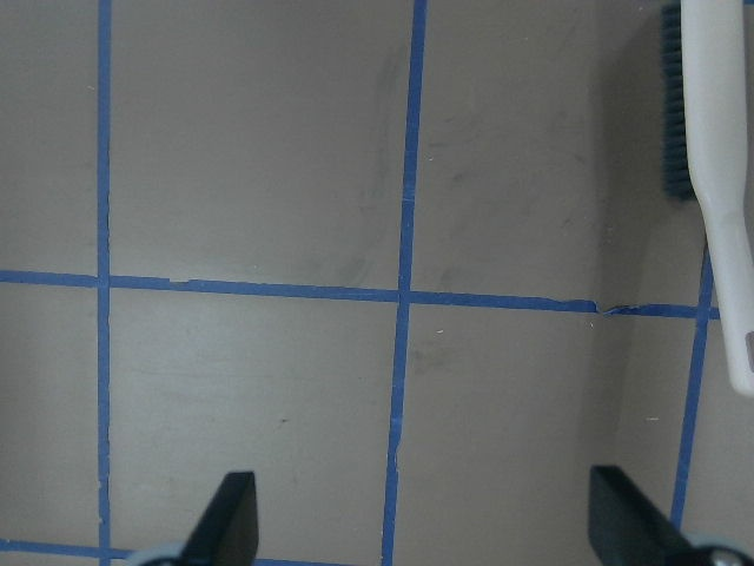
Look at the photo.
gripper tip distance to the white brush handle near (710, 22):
362 mm.
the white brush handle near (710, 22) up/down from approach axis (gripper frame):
Up 210 mm.
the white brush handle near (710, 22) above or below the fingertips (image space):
Above.
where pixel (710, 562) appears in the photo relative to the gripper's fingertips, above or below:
Below.
